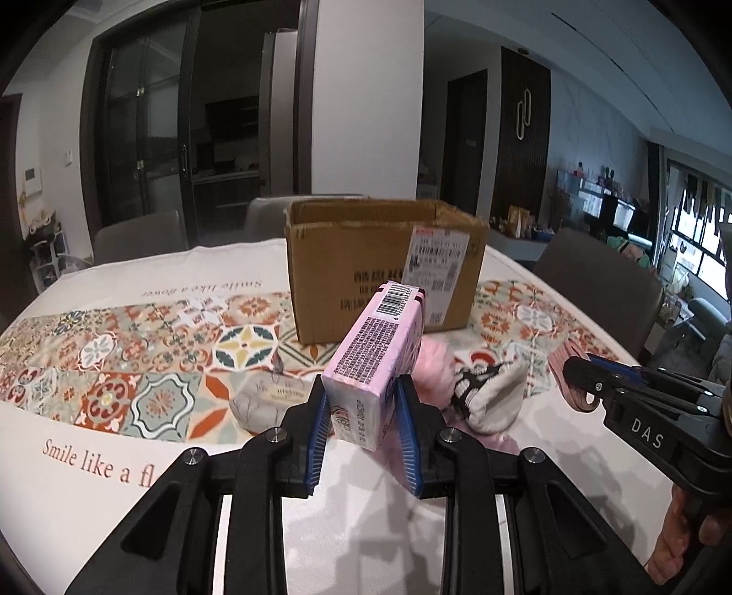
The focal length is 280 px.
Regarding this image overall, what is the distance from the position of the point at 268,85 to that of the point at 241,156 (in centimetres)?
203.4

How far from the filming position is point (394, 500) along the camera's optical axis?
0.18 m

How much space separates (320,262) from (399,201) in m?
0.20

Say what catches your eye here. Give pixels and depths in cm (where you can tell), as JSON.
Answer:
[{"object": "patterned runner", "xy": [137, 366], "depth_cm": 27.6}, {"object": "grey fabric pouch", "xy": [270, 398], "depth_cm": 24.1}, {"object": "cream slipper sock", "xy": [494, 403]}, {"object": "pink tissue pack", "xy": [375, 362], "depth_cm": 10.8}, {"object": "open cardboard box", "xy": [384, 270], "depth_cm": 30.1}]

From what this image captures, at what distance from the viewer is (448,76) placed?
247.5 cm

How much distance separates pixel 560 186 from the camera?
2.24 metres

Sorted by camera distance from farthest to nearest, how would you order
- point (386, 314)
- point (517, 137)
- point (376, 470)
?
point (517, 137), point (376, 470), point (386, 314)

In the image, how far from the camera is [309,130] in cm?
119.8

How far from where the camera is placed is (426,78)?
8.703 ft

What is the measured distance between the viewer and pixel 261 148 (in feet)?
4.61

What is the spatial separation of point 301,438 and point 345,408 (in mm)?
36

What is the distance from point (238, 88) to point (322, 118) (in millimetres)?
2400

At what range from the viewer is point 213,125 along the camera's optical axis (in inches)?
100.02

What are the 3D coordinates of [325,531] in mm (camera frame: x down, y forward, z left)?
(158, 156, 27)

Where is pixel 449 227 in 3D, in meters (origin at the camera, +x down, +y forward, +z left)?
(-0.092, 0.287, -0.095)

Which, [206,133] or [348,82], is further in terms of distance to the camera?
[206,133]

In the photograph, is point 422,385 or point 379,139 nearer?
point 422,385

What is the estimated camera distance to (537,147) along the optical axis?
2040 mm
